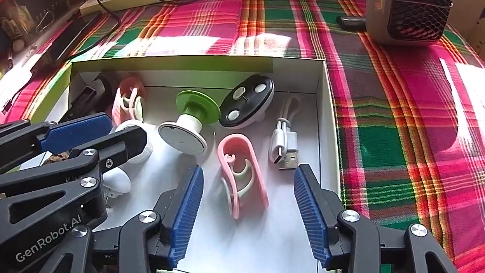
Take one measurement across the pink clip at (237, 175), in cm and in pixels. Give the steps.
True size ≈ 2.2 cm
Endpoints: (223, 179), (259, 170)
Size in pixels = √((259 − 223)² + (179 − 170)²) = 37 px
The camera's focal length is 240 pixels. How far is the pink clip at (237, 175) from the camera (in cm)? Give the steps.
Depth = focal length × true size ÷ size in pixels = 240 × 2.2 ÷ 37 = 14.3 cm
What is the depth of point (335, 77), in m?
0.206
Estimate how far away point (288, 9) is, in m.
0.298
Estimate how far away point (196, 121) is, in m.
0.151
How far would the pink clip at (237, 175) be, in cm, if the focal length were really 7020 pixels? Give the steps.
Depth = focal length × true size ÷ size in pixels = 7020 × 2.2 ÷ 37 = 417.4 cm
